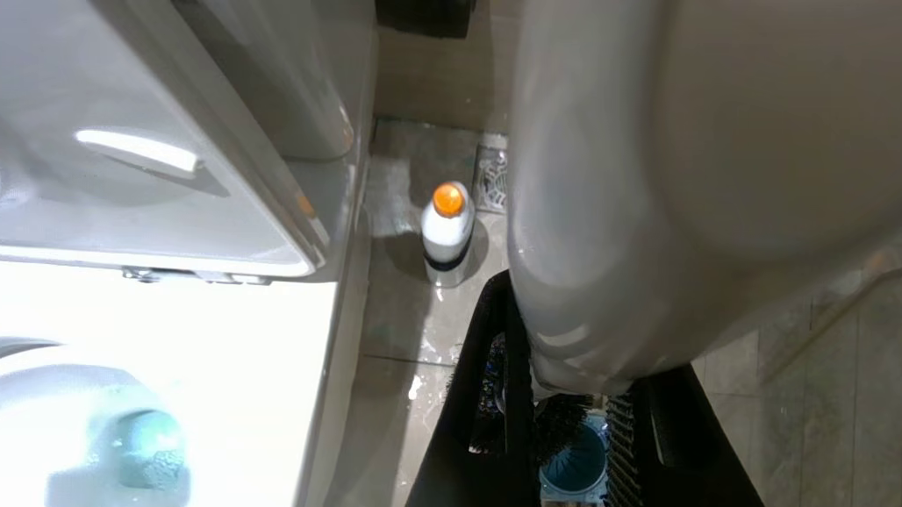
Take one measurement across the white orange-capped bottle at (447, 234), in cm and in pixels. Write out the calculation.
Actual size ≈ 5.6 cm
Edge pixels: (421, 234), (472, 234)
Size in pixels = 472 − 421 = 51 px
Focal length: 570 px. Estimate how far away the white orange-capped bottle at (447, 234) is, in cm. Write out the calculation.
Distance = focal length × actual size ÷ size in pixels = 570 × 5.6 ÷ 51 = 62.6 cm
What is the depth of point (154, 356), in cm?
40.0
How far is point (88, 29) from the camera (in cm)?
18.9
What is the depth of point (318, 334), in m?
0.415
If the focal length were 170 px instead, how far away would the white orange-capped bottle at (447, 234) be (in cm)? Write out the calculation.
Distance = focal length × actual size ÷ size in pixels = 170 × 5.6 ÷ 51 = 18.7 cm
